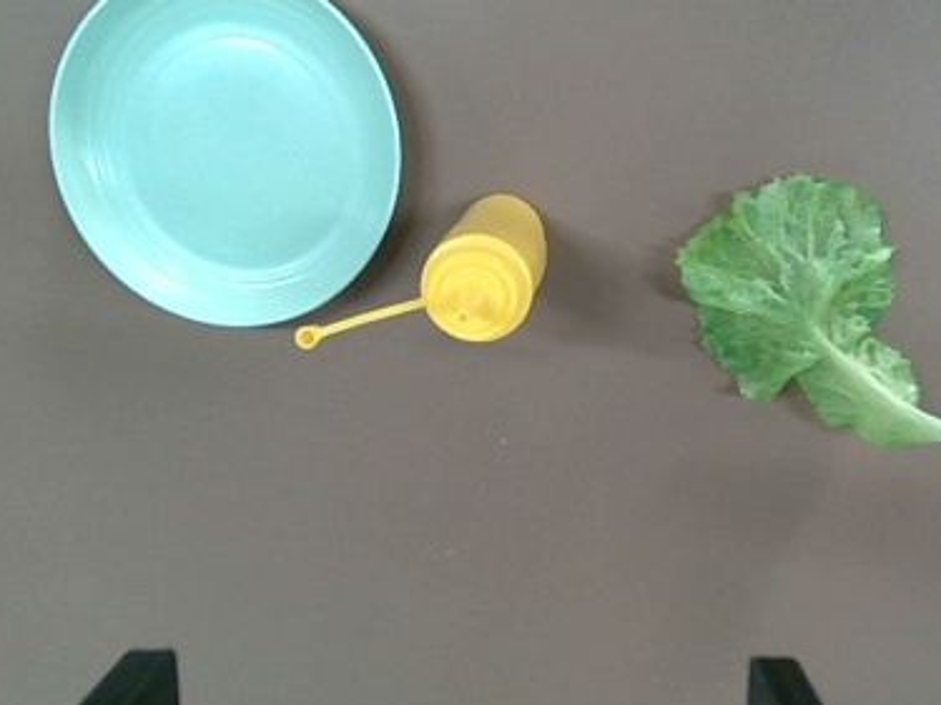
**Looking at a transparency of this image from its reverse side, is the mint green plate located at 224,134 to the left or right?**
right

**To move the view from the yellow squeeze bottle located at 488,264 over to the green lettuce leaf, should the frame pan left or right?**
right

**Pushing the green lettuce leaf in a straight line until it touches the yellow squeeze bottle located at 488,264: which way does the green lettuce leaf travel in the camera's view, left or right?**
left

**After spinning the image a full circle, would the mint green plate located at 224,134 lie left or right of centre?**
left

